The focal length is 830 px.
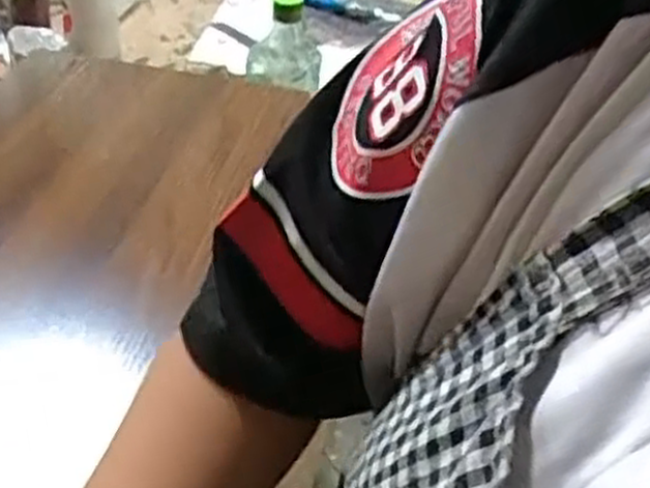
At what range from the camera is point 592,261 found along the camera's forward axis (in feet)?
0.77

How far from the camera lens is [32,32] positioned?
109.4 centimetres

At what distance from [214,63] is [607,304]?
828 millimetres

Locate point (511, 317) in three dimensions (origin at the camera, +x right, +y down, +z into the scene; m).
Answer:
(0.053, 0.023, 0.256)

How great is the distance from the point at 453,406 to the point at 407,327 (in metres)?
0.06

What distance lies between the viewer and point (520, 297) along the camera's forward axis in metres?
0.26

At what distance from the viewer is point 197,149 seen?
689mm

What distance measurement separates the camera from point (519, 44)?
0.25 metres

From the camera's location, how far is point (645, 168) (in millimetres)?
227

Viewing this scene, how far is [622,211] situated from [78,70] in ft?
2.02

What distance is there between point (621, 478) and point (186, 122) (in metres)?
0.55

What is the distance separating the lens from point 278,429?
0.36 m

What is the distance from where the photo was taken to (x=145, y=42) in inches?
51.66

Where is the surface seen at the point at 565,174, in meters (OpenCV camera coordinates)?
(0.063, -0.017, 0.246)

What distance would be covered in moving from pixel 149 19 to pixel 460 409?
4.056ft

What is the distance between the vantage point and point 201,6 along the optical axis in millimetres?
1368

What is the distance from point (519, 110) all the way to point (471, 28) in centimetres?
4.2

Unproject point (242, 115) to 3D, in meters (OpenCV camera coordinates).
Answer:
(-0.074, -0.109, 0.731)
